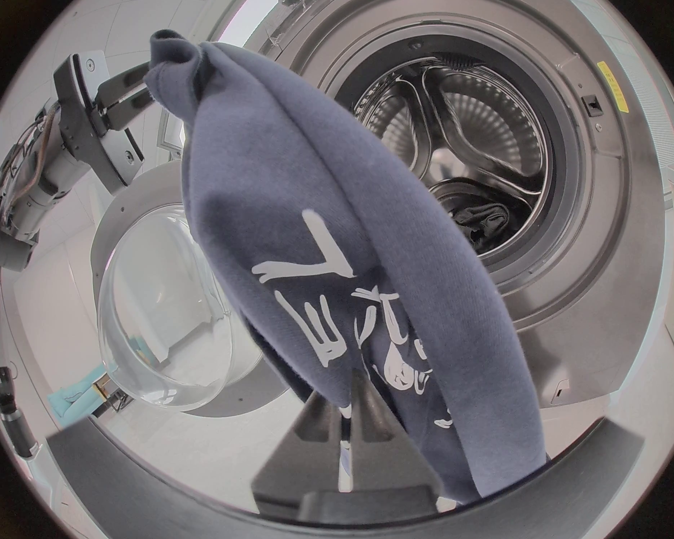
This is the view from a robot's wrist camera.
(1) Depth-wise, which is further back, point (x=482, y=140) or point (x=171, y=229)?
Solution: point (x=482, y=140)
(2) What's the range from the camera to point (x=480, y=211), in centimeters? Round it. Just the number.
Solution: 24
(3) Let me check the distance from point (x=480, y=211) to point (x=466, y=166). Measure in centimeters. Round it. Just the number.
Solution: 18
